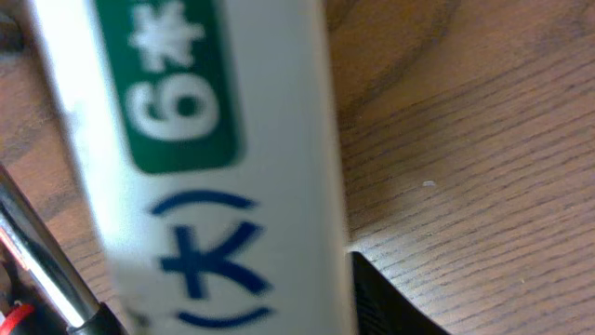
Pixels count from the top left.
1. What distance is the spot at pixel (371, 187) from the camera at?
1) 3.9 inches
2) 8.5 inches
1
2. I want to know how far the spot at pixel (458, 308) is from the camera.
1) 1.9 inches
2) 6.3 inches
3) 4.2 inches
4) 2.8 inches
3
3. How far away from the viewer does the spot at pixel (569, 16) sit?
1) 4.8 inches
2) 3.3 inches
2
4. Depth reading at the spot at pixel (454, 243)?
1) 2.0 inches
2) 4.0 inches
2
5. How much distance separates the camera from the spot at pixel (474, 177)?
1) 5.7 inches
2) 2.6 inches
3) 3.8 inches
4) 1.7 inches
3
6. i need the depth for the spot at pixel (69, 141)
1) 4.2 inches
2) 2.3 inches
1
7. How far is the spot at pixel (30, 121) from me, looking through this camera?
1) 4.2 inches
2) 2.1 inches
1
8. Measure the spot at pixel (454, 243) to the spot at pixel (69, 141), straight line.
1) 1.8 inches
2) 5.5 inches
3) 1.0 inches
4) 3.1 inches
2
